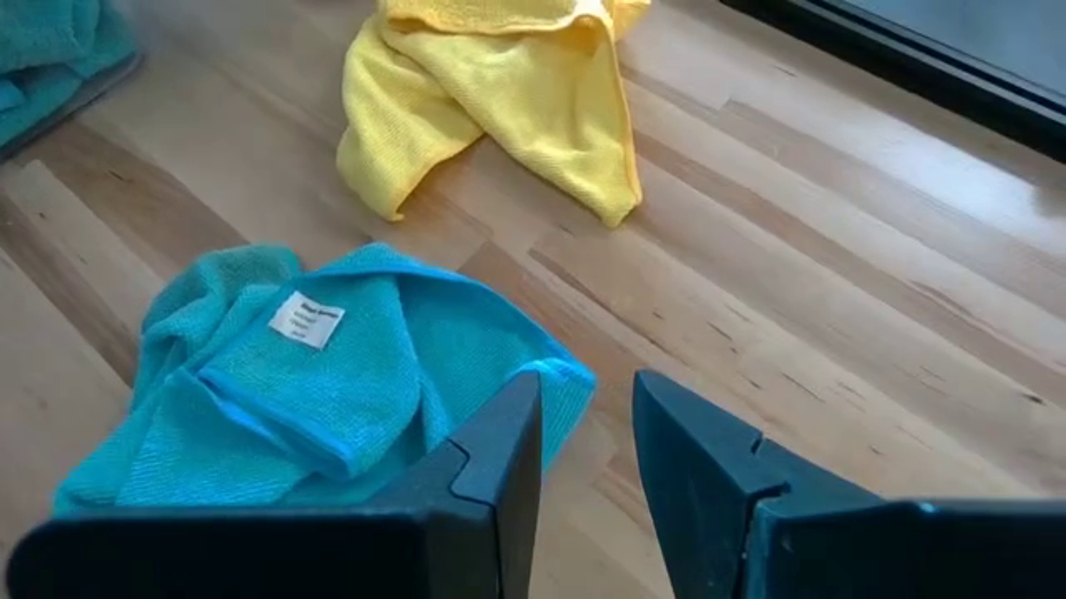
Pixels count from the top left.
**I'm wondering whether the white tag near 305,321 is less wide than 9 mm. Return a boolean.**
False

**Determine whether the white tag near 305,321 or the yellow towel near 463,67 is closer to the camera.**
The white tag

